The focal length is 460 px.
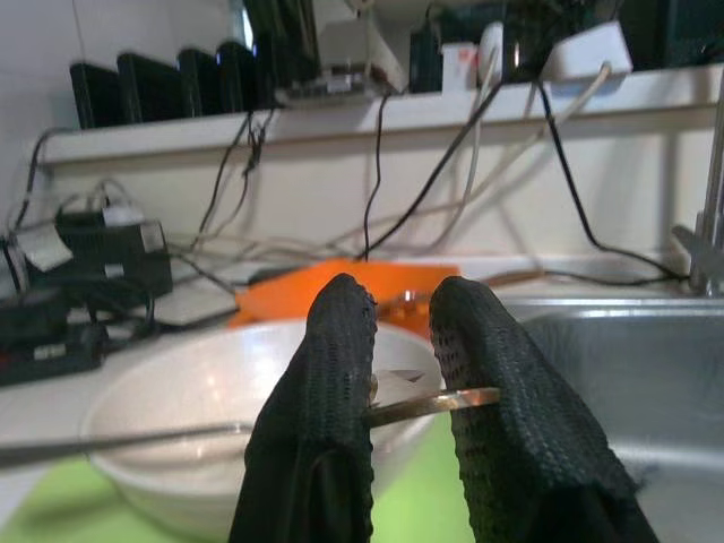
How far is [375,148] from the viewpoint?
0.60 meters

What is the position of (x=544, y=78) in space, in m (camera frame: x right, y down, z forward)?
(0.204, -0.223, 0.521)

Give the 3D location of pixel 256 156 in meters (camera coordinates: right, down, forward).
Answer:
(-0.138, -0.143, 0.562)

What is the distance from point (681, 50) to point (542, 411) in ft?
2.25

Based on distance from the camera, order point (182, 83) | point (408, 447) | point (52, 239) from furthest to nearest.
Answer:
point (182, 83) → point (52, 239) → point (408, 447)

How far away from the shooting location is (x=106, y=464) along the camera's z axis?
0.17 m

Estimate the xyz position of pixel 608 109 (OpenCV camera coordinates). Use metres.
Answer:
(0.275, -0.187, 0.517)

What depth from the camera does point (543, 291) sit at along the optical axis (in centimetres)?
55.9

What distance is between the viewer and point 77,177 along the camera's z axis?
2.344ft

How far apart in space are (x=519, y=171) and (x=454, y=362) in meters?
0.54

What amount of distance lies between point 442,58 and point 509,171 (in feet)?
0.58

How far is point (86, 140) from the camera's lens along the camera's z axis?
2.200 feet

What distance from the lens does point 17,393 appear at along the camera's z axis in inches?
15.51

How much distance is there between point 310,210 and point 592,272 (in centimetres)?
38.2

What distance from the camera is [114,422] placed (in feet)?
0.68

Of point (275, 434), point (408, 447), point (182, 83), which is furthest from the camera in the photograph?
point (182, 83)

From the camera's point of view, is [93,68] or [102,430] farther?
[93,68]

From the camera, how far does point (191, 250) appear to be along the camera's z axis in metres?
0.69

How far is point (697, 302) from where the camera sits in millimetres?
452

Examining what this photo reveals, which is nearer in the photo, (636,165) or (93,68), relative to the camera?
(636,165)

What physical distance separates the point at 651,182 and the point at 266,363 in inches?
20.28

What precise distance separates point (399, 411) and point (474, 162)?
516 millimetres

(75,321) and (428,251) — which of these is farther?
(428,251)
